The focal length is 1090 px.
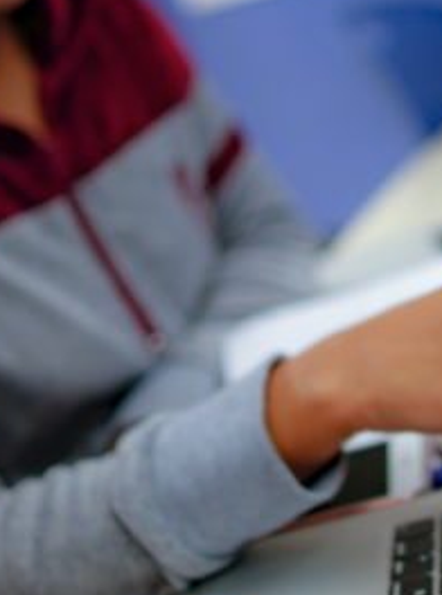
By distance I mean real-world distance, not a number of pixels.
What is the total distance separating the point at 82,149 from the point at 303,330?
0.31 m

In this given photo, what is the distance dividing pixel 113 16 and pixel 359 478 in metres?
0.67

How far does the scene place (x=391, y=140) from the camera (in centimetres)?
298

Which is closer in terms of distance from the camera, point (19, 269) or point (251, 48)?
point (19, 269)

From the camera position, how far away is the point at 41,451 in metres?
0.94

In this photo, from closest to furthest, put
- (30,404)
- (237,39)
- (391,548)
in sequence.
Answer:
(391,548), (30,404), (237,39)

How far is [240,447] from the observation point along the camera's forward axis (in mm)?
622

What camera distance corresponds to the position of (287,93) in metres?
2.95

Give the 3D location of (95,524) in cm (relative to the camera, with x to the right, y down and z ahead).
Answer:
(-8, 14, 66)

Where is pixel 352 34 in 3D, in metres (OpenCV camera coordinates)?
(0.25, -0.50, 2.04)

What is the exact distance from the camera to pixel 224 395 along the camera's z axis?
0.66 m

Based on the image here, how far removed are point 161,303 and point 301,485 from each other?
1.59 ft

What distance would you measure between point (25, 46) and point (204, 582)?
0.64 m

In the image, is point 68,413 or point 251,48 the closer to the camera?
point 68,413

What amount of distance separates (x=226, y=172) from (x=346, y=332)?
25.6 inches

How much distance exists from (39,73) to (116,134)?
10 cm

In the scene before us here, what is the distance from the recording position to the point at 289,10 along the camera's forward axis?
2885 mm

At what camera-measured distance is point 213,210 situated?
1255 mm

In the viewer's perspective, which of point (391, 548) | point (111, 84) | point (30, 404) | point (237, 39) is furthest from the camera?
point (237, 39)

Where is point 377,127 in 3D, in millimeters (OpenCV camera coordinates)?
(429, -467, 2974)

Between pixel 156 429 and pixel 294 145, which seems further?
pixel 294 145

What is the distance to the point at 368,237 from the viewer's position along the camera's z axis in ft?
4.26

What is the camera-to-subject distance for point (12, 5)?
98 centimetres
